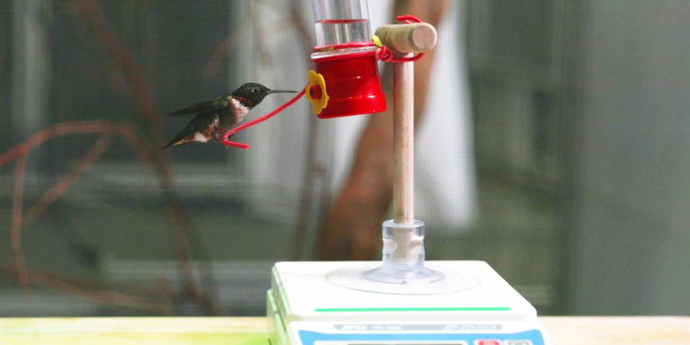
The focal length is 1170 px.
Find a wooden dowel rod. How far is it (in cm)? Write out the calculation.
Pixel: (403, 143)
Edge pixels: (403, 223), (409, 54)
Apparent size = √((409 − 403)² + (223 − 54)²) = 169 px
True size ≈ 10.7 cm
Depth = focal length × true size / apparent size = 1170 × 10.7 / 169 = 74.1 cm
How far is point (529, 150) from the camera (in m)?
0.91
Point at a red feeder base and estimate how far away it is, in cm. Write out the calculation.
Pixel: (351, 85)
Edge pixels: (333, 56), (368, 113)
Apparent size = √((368 − 333)² + (113 − 56)²) = 67 px
True size ≈ 4.1 cm
Depth = focal length × true size / apparent size = 1170 × 4.1 / 67 = 71.6 cm
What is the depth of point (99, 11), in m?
0.87
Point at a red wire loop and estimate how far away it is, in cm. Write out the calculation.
Pixel: (257, 121)
Edge pixels: (223, 144), (305, 89)
Apparent size = √((305 − 223)² + (144 − 89)²) = 99 px
True size ≈ 6.4 cm
Depth = focal length × true size / apparent size = 1170 × 6.4 / 99 = 75.6 cm
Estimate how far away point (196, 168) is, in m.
0.90
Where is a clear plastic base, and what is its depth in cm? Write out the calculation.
Pixel: (403, 267)
Edge pixels: (331, 272), (479, 281)
Apparent size = √((479 − 331)² + (281 − 272)²) = 148 px
True size ≈ 9.5 cm
Depth = focal length × true size / apparent size = 1170 × 9.5 / 148 = 75.1 cm
